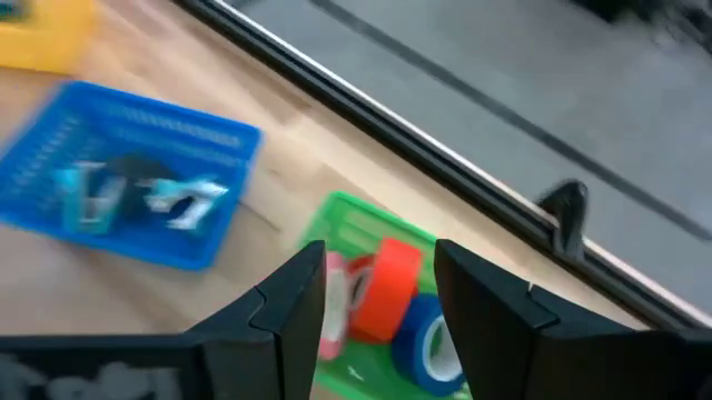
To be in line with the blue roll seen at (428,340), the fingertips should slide 1.4 inches right.
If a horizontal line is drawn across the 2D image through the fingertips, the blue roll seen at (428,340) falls below it.
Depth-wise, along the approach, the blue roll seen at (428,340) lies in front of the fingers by 3.2 inches.
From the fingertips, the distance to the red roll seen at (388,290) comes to 4.1 inches.
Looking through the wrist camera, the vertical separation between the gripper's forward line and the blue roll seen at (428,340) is 4.1 inches down.
